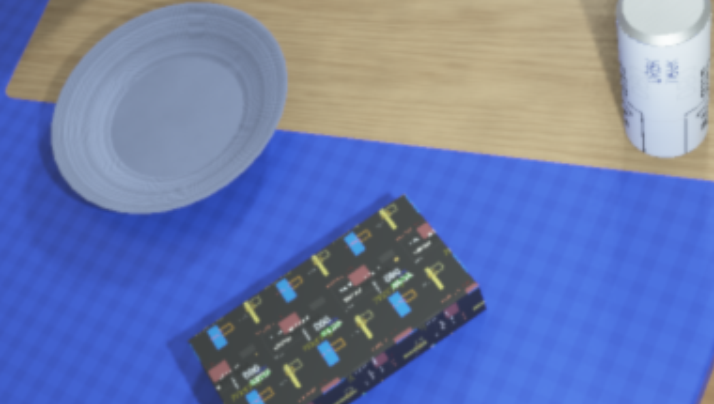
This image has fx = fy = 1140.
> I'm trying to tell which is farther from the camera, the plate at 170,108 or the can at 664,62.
plate
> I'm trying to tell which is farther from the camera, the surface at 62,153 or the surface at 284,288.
surface at 62,153
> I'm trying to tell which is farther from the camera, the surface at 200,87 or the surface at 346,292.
surface at 200,87
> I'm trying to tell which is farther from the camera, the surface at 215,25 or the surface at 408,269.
surface at 215,25
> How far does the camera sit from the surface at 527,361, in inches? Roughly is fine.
29
